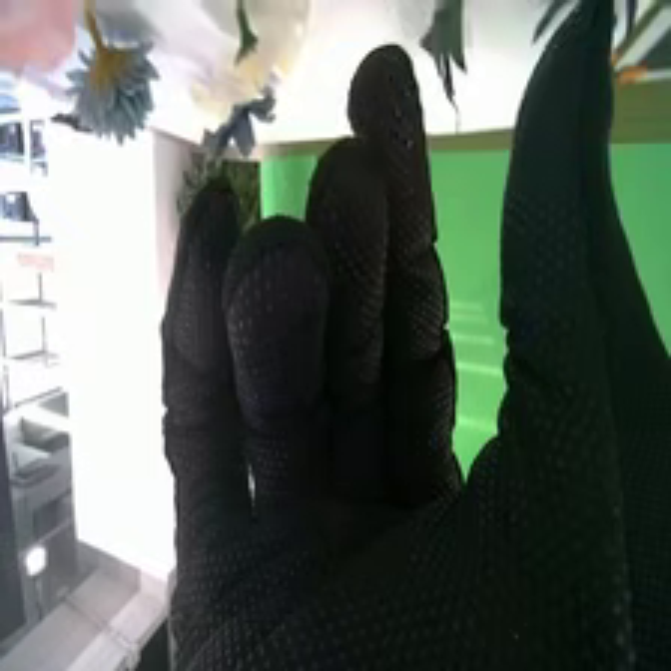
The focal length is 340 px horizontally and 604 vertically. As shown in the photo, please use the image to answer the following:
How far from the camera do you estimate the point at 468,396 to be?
1068mm

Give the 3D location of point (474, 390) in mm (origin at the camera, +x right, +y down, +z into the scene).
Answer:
(427, 102, 1061)

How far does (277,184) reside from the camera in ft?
4.118

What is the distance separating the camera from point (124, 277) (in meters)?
2.737

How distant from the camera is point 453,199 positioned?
108.5 centimetres

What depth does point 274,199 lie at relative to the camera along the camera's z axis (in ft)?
4.147

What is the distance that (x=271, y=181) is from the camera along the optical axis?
1263 millimetres

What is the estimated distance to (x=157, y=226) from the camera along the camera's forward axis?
2691 mm

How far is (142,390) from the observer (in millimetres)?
2782

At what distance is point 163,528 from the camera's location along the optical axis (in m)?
2.820
